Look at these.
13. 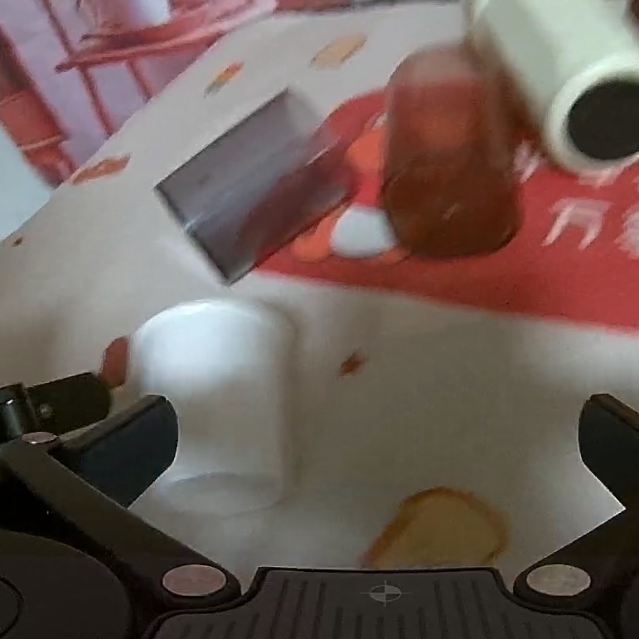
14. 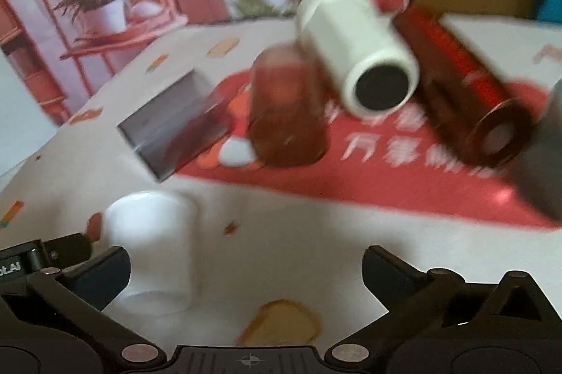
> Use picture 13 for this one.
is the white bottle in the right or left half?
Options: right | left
right
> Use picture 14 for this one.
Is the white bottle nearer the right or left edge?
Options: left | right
right
